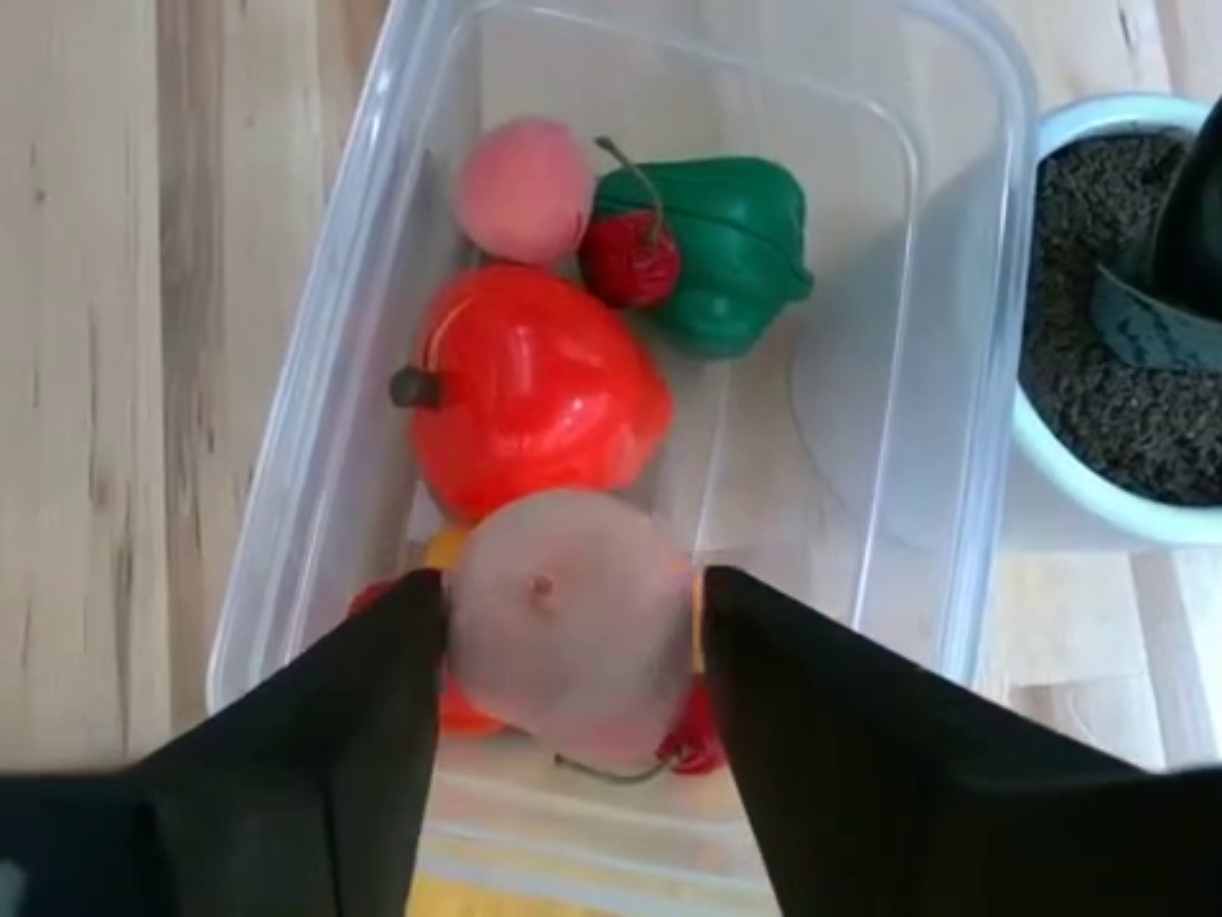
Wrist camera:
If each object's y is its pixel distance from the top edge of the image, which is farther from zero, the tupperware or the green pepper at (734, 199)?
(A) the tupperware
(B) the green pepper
(A)
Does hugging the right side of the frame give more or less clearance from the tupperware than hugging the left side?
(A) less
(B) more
(A)
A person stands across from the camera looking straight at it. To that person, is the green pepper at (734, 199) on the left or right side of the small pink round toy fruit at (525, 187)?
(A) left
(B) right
(A)
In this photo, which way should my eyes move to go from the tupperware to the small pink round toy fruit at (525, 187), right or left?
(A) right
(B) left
(B)
